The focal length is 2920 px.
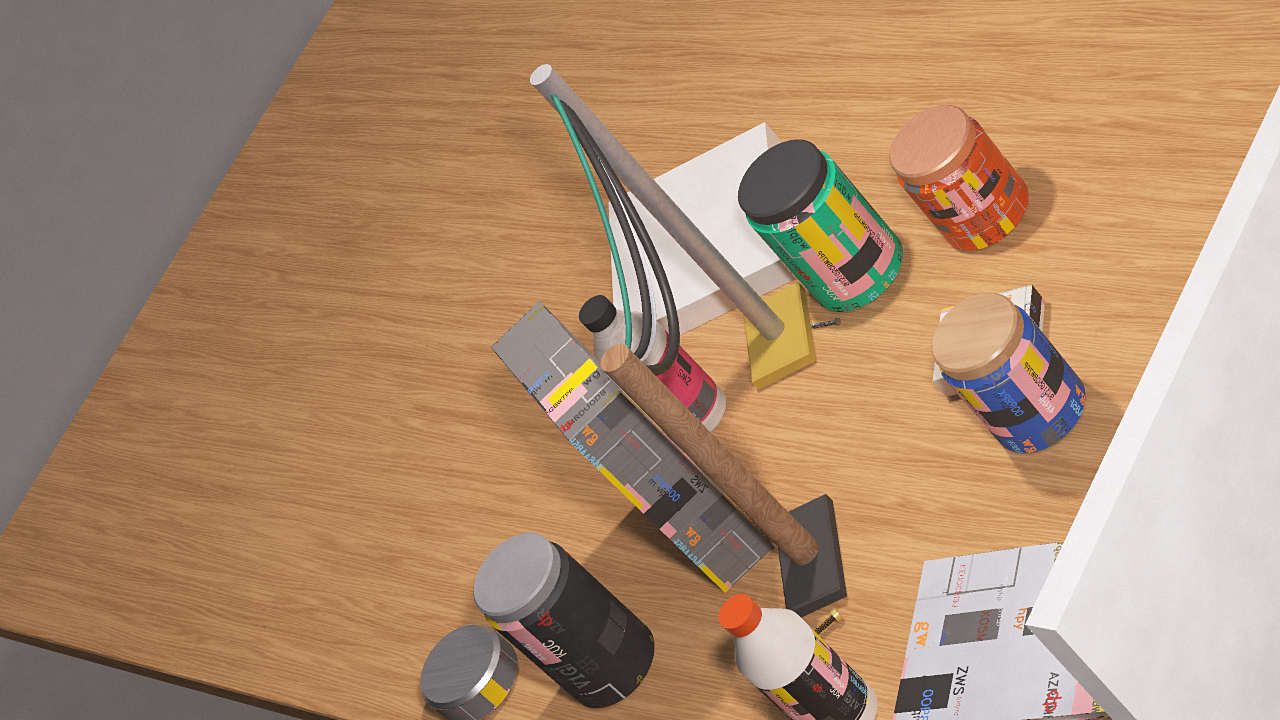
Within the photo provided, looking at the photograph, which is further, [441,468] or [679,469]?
[441,468]

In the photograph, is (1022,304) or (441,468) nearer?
(1022,304)

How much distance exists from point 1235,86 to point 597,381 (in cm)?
59.6

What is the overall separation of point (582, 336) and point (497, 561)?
0.411 m

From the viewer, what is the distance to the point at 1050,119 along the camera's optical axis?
8.328ft

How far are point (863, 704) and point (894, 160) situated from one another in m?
0.483

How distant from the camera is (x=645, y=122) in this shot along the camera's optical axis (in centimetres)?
287.3

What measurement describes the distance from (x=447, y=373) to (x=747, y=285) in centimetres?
41.7

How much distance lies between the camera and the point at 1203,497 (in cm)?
162.8

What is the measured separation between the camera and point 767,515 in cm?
232.5

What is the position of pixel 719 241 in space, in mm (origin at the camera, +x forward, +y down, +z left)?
(2650, -107, -72)

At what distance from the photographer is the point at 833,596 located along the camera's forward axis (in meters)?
2.340

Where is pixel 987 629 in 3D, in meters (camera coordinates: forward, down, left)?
(2.226, 0.205, -0.265)

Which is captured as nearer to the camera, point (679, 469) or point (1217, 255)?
point (1217, 255)

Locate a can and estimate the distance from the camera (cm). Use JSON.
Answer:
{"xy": [469, 673], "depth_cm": 249.3}

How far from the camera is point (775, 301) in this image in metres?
2.581

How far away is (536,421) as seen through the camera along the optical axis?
106.21 inches

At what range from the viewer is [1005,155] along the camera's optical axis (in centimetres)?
254.4
